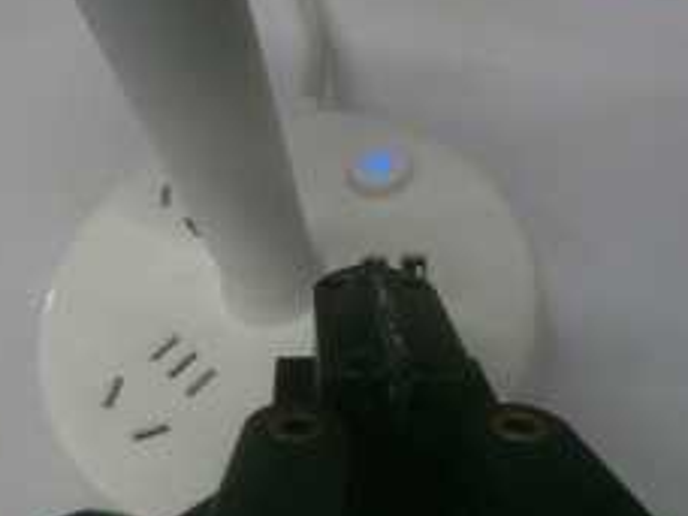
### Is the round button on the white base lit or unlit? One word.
Lit

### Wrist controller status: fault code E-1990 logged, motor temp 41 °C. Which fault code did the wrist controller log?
The wrist controller logged fault code E-1990.

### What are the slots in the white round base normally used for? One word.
Power

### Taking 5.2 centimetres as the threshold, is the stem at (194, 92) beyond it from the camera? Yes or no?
Yes.

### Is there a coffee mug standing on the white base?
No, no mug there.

